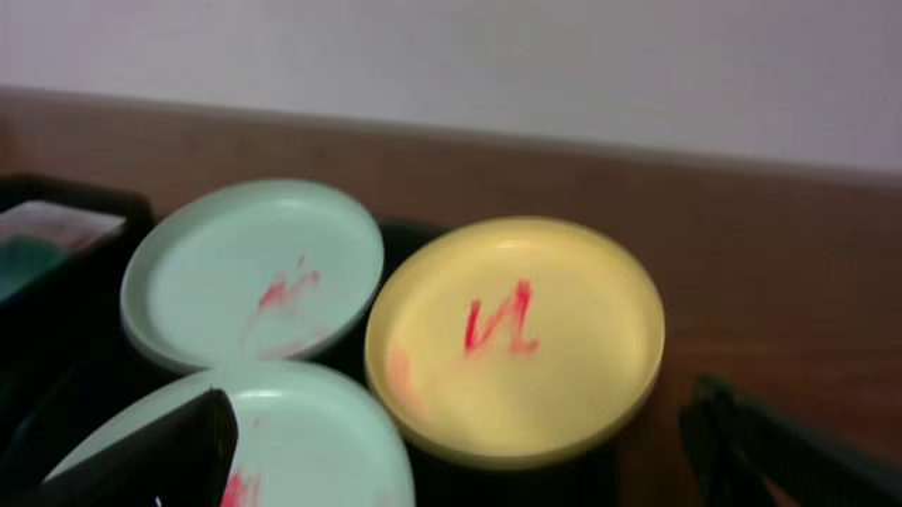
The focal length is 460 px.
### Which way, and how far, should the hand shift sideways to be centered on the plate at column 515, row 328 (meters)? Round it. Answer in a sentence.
To line the gripper up with the plate at column 515, row 328, it needs to move 0.04 meters to the right.

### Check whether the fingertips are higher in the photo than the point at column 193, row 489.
Yes.

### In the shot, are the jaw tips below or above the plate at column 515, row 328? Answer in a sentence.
In the shot, the jaw tips are below the plate at column 515, row 328.

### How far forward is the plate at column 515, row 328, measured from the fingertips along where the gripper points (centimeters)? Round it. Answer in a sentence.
In the gripper's forward direction, the gap from the tips to the plate at column 515, row 328 measures 18 centimeters.

